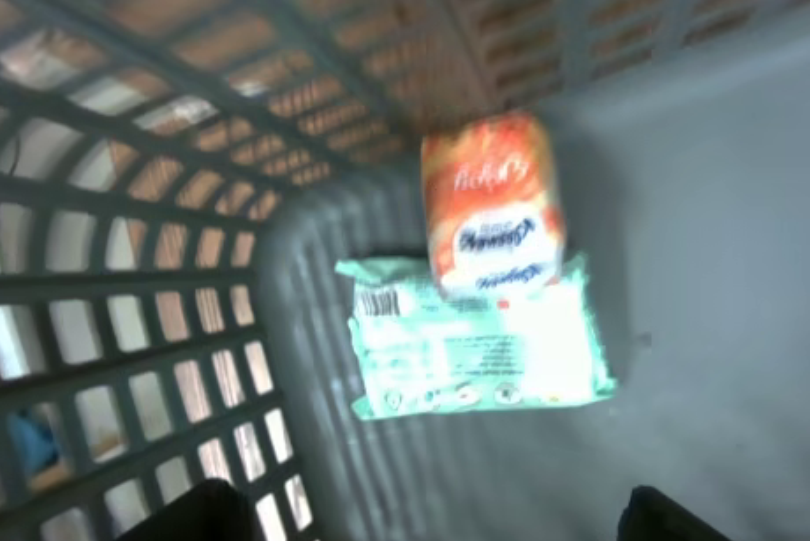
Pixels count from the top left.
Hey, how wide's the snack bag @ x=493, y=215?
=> My estimate is 5.3 centimeters.
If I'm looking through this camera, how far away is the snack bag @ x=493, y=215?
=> It's roughly 22.5 centimeters from the lens.
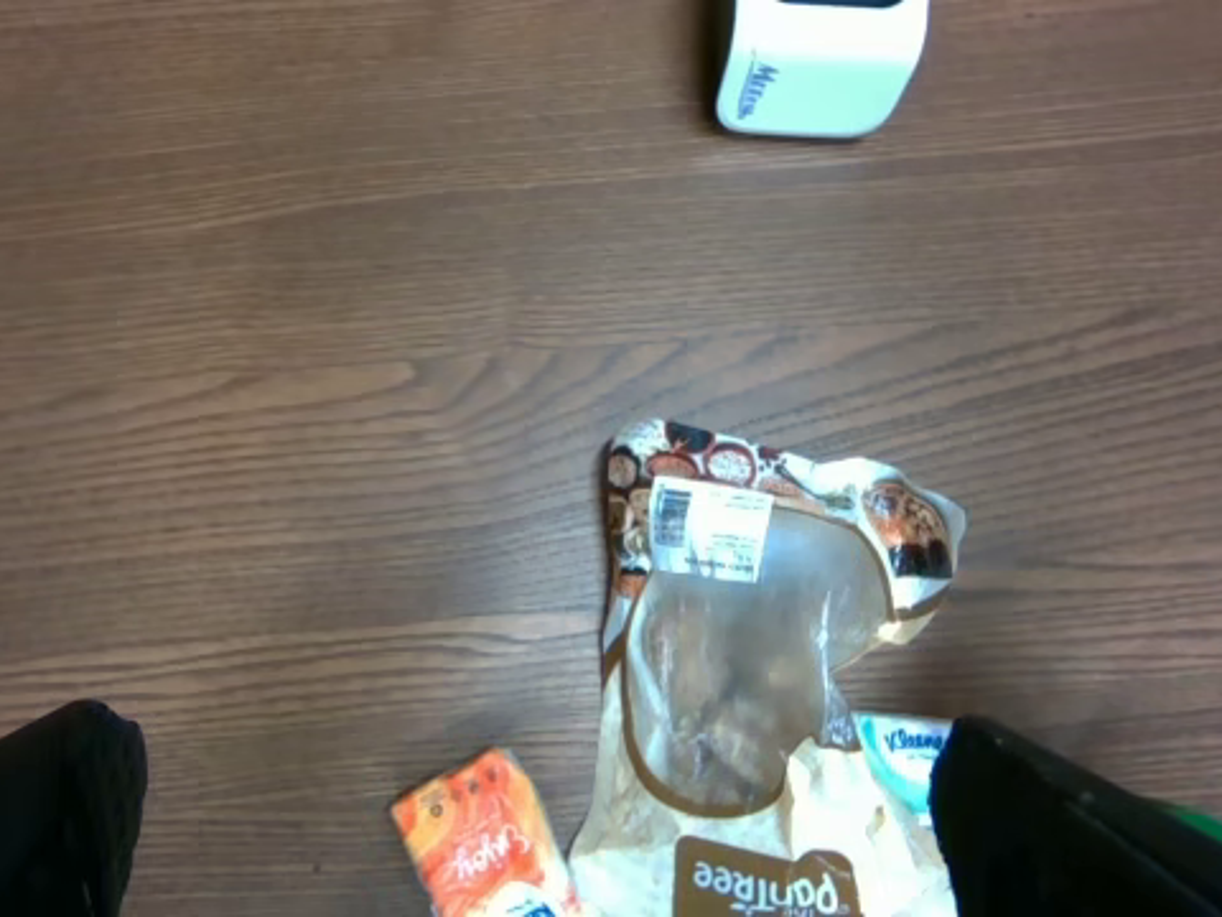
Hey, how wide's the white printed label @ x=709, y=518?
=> My estimate is 4.7 centimeters.
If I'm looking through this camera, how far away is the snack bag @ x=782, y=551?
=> It's roughly 31.1 centimeters from the lens.
